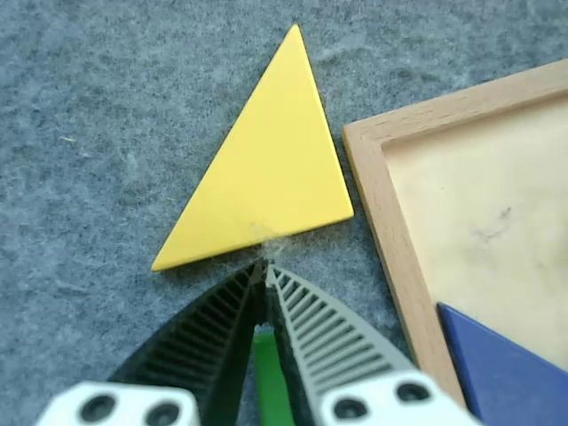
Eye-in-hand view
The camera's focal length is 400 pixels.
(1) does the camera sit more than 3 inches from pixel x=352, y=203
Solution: Yep
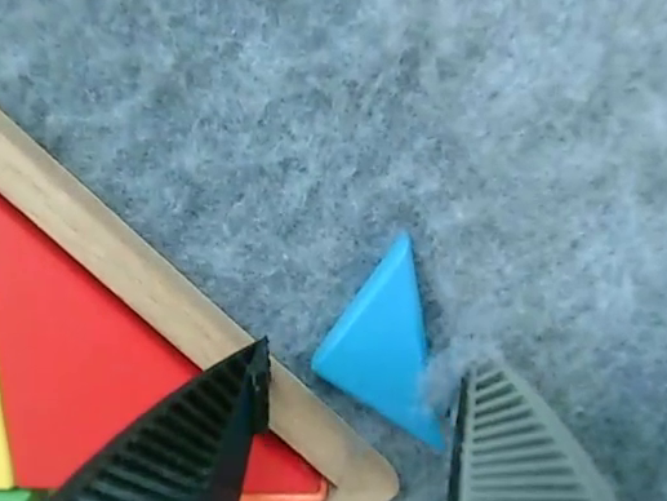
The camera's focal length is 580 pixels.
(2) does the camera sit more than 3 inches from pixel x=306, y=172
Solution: Yep
